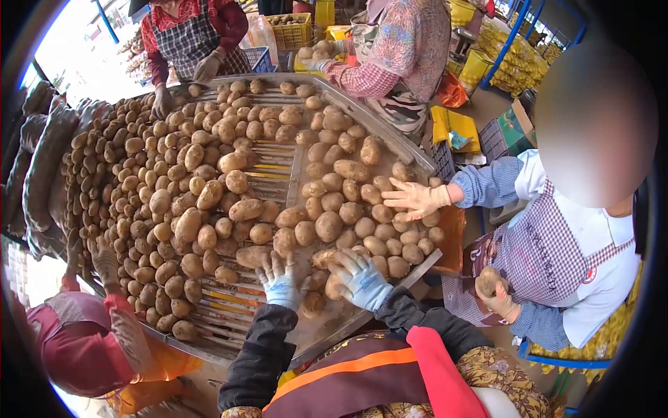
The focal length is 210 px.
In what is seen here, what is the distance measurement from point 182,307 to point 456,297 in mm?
991

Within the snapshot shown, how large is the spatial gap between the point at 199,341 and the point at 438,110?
5.938 feet

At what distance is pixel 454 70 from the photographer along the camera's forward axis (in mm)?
1612

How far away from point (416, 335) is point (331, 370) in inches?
5.47

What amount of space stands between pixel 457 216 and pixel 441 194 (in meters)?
0.24

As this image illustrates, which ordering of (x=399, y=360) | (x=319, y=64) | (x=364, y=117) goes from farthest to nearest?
1. (x=364, y=117)
2. (x=319, y=64)
3. (x=399, y=360)

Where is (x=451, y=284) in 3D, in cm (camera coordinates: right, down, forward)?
(56.4, 34.2, 78.1)

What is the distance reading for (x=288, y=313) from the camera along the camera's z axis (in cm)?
40.3

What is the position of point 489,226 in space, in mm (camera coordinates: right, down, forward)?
(1141, 134, 1148)

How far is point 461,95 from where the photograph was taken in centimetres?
146.2

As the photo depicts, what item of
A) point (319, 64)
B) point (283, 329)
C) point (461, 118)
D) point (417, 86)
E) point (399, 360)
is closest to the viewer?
point (399, 360)

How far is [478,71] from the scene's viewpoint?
1.24 m

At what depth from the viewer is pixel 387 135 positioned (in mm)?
632

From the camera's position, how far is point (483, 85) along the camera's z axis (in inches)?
67.39

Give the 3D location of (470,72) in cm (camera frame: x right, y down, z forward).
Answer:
(131.6, -120.8, 129.1)

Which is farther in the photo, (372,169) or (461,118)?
(461,118)

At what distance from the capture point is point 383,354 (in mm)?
248

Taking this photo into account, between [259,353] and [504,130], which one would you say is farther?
[504,130]

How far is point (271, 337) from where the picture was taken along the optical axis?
34.8cm

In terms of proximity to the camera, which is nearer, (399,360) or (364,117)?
(399,360)

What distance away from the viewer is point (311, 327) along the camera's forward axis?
0.49 metres

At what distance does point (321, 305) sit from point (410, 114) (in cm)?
59.1

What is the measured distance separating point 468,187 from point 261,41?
1.87m
